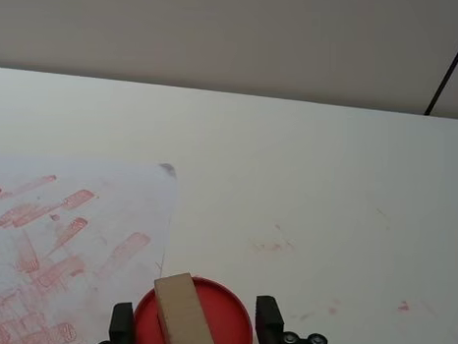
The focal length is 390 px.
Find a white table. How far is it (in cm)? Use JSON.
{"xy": [343, 155], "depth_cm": 32.4}
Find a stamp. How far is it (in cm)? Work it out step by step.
Location: (186, 330)
Edges: (164, 337), (208, 327)
Size in pixels = sqrt((208 - 164)^2 + (337 - 327)^2) = 45 px
Physical size ≈ 2.0 cm
Depth = focal length * physical size / size in pixels = 390 * 2.0 / 45 = 17.3 cm
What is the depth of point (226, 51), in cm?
36.9
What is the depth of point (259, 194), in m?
0.286
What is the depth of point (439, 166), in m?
0.324
